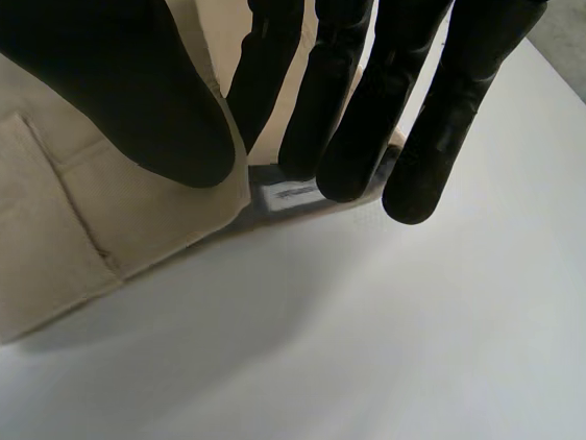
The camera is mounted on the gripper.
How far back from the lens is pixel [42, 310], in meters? The camera is 0.170 meters from pixel [42, 310].
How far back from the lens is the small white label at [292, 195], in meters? The camera is 0.264 meters from the small white label at [292, 195].
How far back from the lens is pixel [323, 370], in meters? The camera is 0.221 meters from pixel [323, 370].
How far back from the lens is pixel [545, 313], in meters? The camera is 0.330 meters from pixel [545, 313].
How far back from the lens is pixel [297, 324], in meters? The camera is 0.226 meters from pixel [297, 324].
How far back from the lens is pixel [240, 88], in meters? The camera is 0.146 meters from pixel [240, 88].
